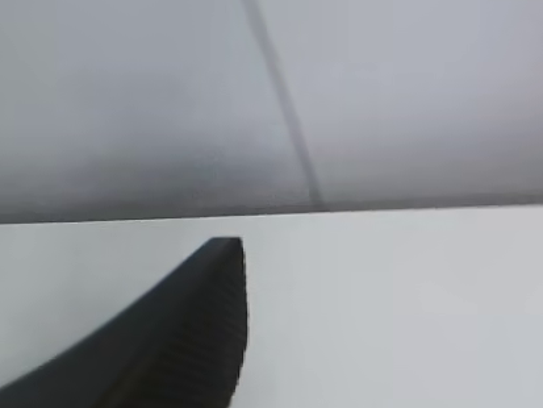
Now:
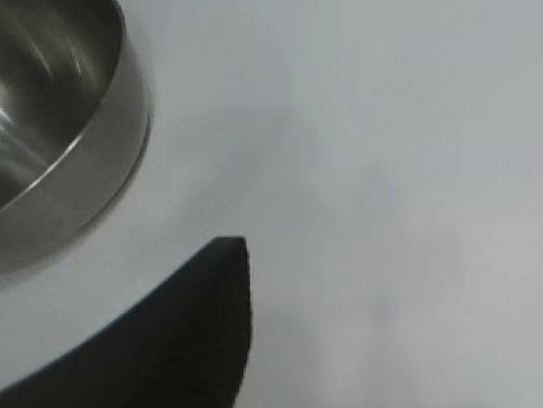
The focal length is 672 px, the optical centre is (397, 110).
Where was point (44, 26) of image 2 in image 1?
out of view
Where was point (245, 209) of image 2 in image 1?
out of view
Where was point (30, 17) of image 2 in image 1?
out of view
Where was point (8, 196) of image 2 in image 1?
out of view
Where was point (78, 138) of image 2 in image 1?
out of view
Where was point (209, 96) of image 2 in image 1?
out of view
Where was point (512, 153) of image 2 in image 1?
out of view
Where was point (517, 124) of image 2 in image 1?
out of view
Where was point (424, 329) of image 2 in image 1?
out of view
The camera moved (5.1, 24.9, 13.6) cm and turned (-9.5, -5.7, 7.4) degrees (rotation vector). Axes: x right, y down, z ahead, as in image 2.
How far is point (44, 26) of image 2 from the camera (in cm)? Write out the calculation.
Match in image 1: out of view, so can't triangulate
Depth ≈ 39.2 cm
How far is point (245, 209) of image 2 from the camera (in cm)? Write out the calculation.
Match in image 1: out of view, so can't triangulate
Depth ≈ 32.3 cm
